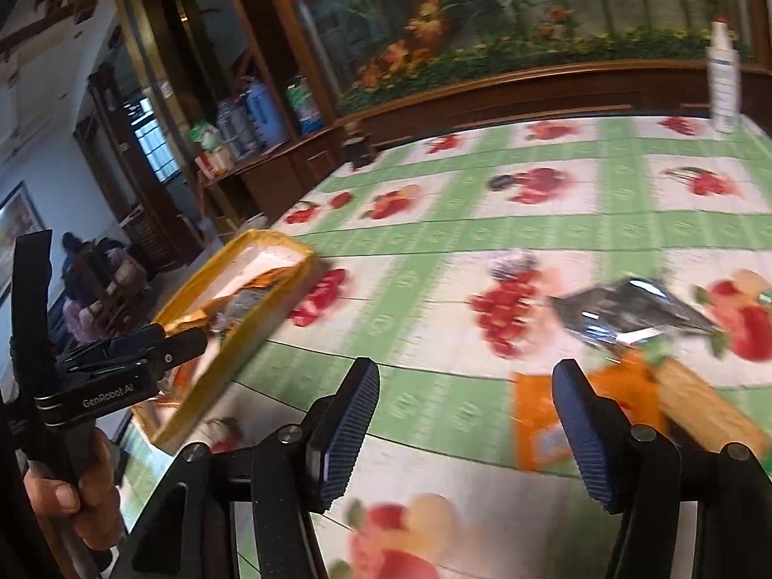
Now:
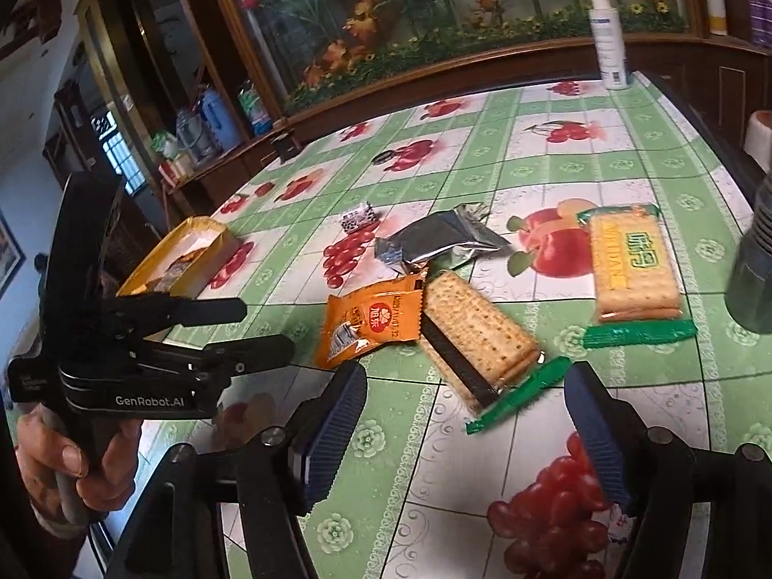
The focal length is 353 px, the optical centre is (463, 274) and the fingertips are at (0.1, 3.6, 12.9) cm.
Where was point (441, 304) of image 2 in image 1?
[678, 400]
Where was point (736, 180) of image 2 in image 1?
out of view
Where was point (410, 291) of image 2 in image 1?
[648, 386]
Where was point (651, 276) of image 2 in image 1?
out of view
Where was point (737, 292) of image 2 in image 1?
out of view
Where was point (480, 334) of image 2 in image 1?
[725, 434]
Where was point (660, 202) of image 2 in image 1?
out of view
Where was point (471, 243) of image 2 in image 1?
[684, 324]
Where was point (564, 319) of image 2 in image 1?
[768, 406]
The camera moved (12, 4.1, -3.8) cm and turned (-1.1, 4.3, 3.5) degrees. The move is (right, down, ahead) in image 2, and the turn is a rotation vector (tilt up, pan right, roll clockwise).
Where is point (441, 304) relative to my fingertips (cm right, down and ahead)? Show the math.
Same point in image 1: (678, 400)
Lens distortion: too large to triangulate
Depth ≈ 20.4 cm
Right of the camera = (x - centre x) * depth / focal length = (441 - 463) * 20.4 / 353 = -1.3 cm
Down from the camera = (y - centre y) * depth / focal length = (304 - 274) * 20.4 / 353 = 1.7 cm
Offset = (right, down, depth) - fingertips = (-1.3, 1.7, 20.4) - (0.1, 3.6, 12.9) = (-1.4, -1.9, 7.5) cm
Between the fingers? no
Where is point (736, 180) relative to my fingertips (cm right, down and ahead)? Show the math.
Same point in image 1: out of view, so can't triangulate
Depth ≈ 21.7 cm
Right of the camera ≈ 22.4 cm
Down from the camera ≈ -7.6 cm
Offset = (right, down, depth) - fingertips = (22.4, -7.6, 21.7) - (0.1, 3.6, 12.9) = (22.3, -11.2, 8.8) cm
Between the fingers? no
